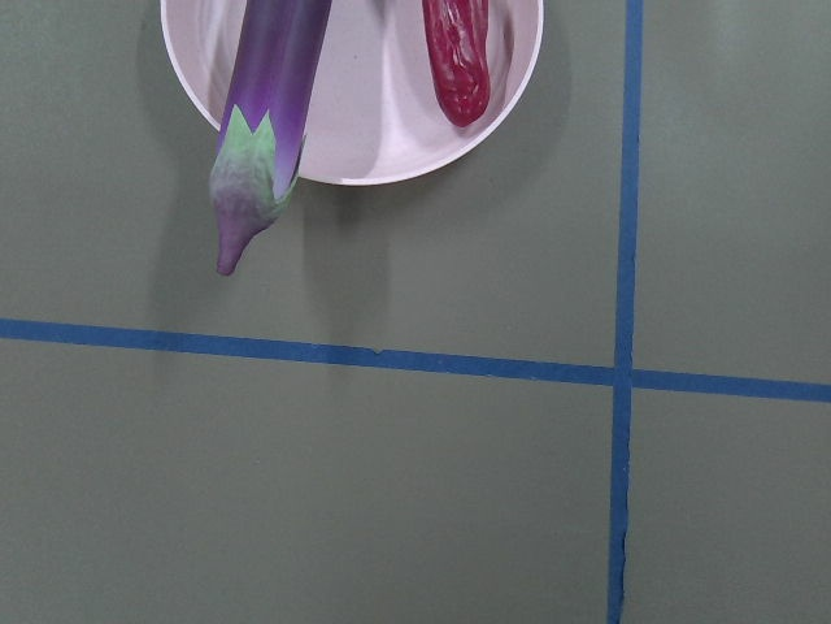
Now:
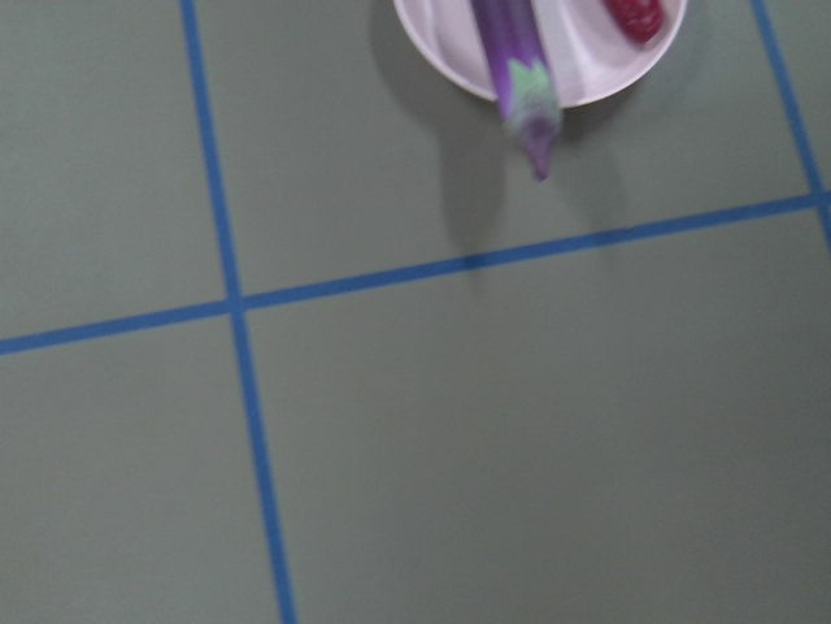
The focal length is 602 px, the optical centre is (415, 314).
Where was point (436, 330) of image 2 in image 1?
[93, 415]
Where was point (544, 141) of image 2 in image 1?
[239, 224]
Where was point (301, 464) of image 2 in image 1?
out of view
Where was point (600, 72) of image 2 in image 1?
[404, 148]
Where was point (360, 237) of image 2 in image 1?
[36, 269]
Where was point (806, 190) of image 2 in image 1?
[610, 363]
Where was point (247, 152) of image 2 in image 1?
out of view
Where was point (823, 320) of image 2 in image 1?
[579, 531]
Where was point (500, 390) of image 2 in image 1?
[148, 512]
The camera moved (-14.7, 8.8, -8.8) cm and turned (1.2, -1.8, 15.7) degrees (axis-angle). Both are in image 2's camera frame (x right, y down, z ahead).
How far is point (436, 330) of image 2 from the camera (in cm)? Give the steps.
Same point in image 1: (93, 415)
Lens distortion: small
Without the rotation = (93, 415) rotated by (-1.2, 1.8, -15.7) degrees = (155, 506)
Shift in x = 155 - 436 = -281 px
Pixels from centre = 155 - 415 = -260 px
Depth = (focal length * move right - pixels from centre * move ahead) / shift = (602 * (-14.7) - (-260) * (-8.8)) / (-281) = (-8849.4 - 2288) / (-281) = -11137.4 / (-281) = 39.6 cm
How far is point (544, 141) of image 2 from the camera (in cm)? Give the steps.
Same point in image 1: (239, 224)
Lens distortion: small
Without the rotation = (239, 224) rotated by (-1.2, 1.8, -15.7) degrees = (244, 285)
Shift in x = 244 - 544 = -300 px
Pixels from centre = 244 - 415 = -171 px
Depth = (focal length * move right - pixels from centre * move ahead) / shift = (602 * (-14.7) - (-171) * (-8.8)) / (-300) = (-8849.4 - 1504.8) / (-300) = -10354.2 / (-300) = 34.5 cm
